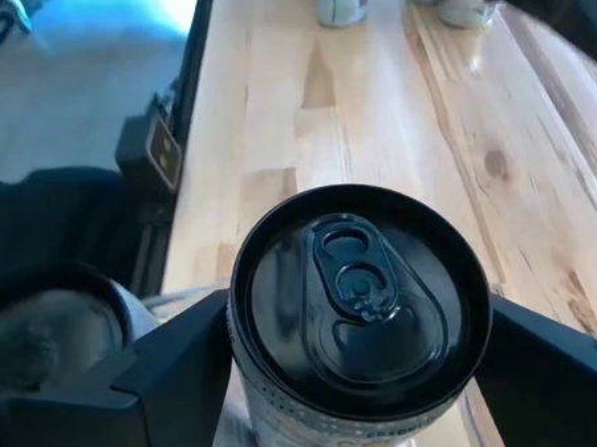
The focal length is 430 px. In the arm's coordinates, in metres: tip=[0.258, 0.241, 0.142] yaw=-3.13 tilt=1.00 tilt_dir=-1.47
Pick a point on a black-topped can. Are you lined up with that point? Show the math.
Black-topped can: at (360, 305)
Spot straight below the gripper: (355, 308)
Offset right in the picture ≈ 0.002 m
Offset up in the picture ≈ -0.011 m
Picture right, in the arm's axes = (cos(yaw), sin(yaw)) = (cos(-3.13), sin(-3.13)) = (-1.000, -0.012)
Picture up, in the arm's axes = (-sin(yaw), cos(yaw)) = (0.012, -1.000)
Move = offset right × picture right + offset up × picture up = 0.002 × (-1.000, -0.012) + (-0.011) × (0.012, -1.000) = (-0.002, 0.011) m
New position = tip + move = (0.258, 0.241) + (-0.002, 0.011) = (0.256, 0.252) m
Length of the move = √((-0.002)² + 0.011²) = 0.011 m
Lined up (within 0.02 m)? 0.011 < 0.02, so yes
